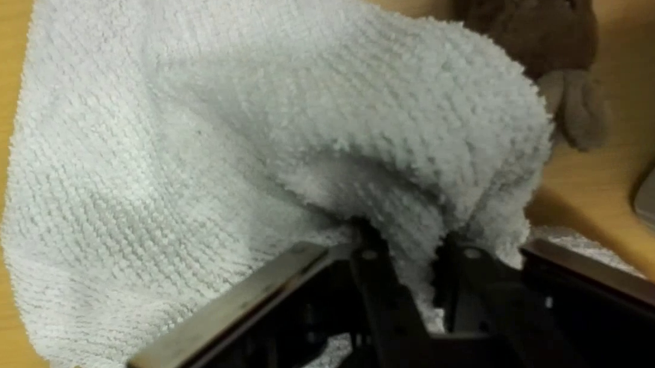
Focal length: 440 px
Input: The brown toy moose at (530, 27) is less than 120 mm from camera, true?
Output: no
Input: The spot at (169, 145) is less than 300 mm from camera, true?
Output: yes
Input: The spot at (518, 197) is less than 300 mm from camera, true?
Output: yes
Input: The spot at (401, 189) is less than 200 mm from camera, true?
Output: yes
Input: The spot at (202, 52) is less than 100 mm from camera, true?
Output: no
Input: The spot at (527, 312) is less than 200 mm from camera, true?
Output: yes
